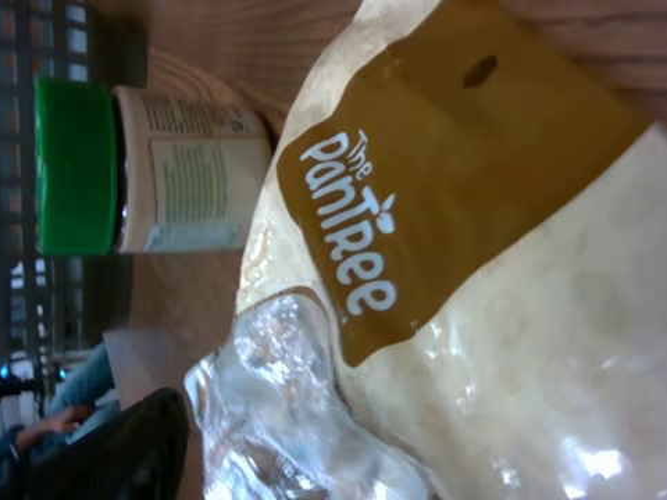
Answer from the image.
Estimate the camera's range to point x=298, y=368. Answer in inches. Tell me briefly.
About 5.2 inches.

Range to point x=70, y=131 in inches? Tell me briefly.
I'd say 6.1 inches.

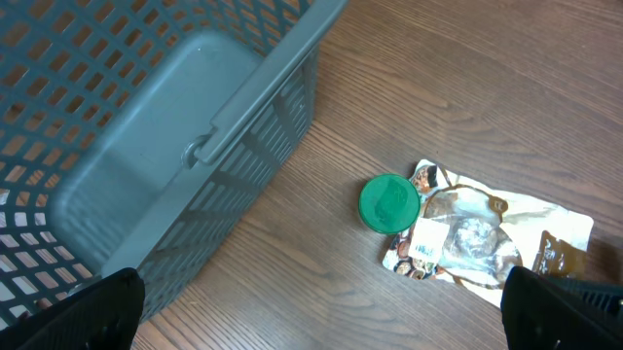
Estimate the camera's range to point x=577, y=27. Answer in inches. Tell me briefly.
About 17.4 inches.

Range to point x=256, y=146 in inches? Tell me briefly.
I'd say 10.3 inches.

